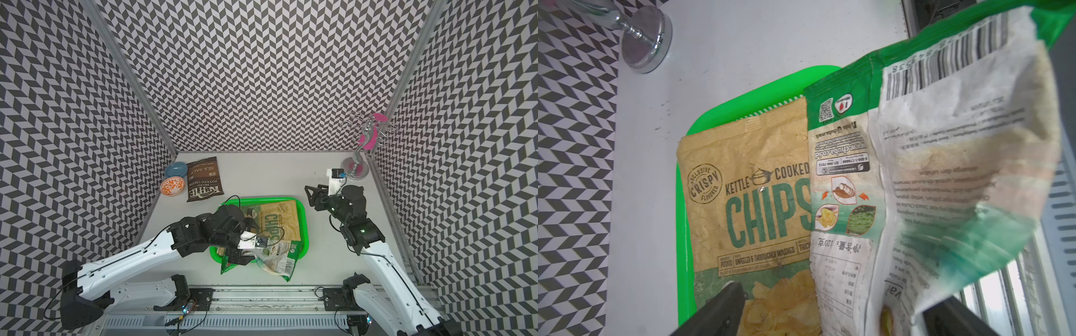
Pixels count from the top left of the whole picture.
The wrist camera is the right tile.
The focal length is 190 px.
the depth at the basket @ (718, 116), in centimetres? 24.6 cm
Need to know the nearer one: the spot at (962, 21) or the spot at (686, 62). the spot at (962, 21)
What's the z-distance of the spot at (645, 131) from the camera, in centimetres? 44.1 cm
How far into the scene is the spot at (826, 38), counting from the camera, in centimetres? 31.0 cm
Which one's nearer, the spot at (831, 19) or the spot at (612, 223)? the spot at (831, 19)
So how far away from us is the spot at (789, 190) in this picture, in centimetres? 19.7 cm
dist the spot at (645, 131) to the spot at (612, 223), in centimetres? 22.3 cm
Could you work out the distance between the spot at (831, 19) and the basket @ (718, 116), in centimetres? 23.5 cm
